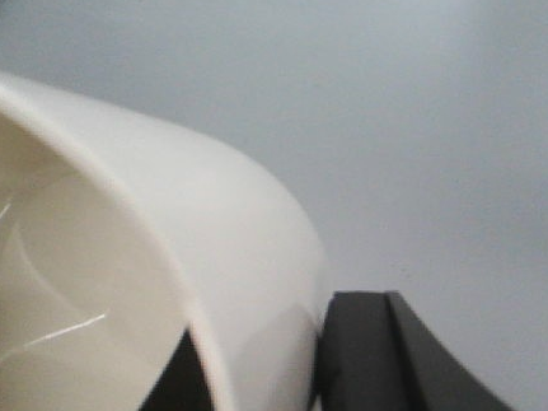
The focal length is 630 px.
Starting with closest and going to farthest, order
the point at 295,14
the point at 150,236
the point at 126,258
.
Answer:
the point at 150,236 < the point at 126,258 < the point at 295,14

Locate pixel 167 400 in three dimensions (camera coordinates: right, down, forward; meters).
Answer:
(-0.014, 0.025, 0.083)

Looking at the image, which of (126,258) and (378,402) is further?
(126,258)

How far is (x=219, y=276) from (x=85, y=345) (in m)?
0.096

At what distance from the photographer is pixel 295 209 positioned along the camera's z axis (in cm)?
13.8

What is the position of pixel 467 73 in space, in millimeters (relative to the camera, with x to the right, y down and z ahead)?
(466, -319, 1486)

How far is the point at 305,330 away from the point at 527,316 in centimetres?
114.9

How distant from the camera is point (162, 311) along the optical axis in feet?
0.523

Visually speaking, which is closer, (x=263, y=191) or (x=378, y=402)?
(x=378, y=402)

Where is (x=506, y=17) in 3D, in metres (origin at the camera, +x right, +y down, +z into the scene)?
(0.598, -0.485, 1.577)

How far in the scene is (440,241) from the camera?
47.64 inches

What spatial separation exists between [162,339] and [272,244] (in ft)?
0.212

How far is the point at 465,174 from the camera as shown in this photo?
4.307 feet

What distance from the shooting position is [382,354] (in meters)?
0.100

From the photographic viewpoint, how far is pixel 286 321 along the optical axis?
9.8 cm

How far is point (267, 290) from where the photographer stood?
97 millimetres

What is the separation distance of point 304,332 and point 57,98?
5.7 centimetres

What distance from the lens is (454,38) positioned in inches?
52.79

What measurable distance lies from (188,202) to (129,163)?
0.010 m

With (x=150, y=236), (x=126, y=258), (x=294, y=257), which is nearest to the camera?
(x=150, y=236)

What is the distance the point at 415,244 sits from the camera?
1.179 metres

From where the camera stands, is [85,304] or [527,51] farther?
[527,51]

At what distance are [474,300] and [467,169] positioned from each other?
29.9cm
